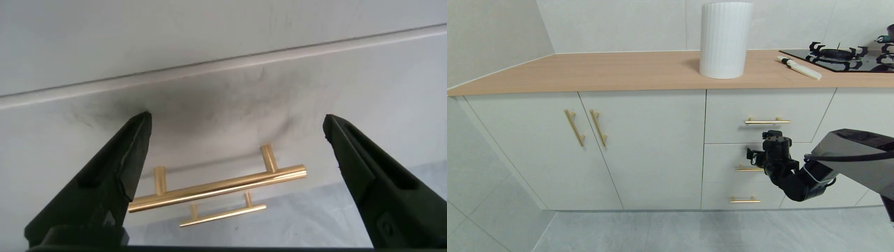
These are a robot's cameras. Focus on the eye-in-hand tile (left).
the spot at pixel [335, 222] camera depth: 55.9 centimetres
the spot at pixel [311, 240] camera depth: 55.9 centimetres
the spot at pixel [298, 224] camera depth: 56.5 centimetres
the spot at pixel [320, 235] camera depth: 55.8 centimetres
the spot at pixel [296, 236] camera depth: 56.0 centimetres
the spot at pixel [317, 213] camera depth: 55.9 centimetres
